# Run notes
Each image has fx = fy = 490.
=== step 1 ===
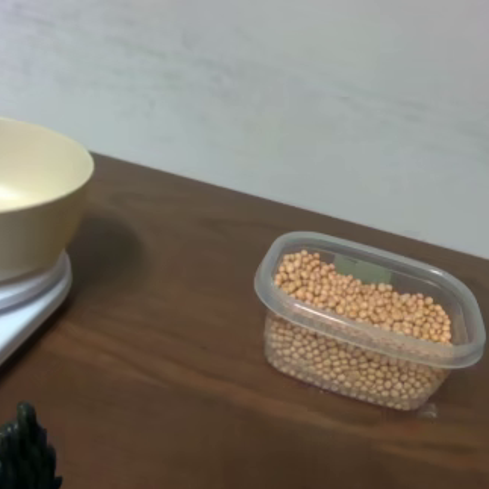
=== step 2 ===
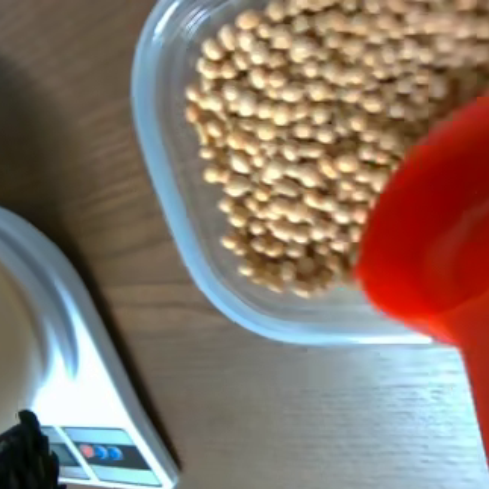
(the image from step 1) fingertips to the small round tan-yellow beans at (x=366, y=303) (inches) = 11
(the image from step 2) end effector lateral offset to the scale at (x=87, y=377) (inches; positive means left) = 5
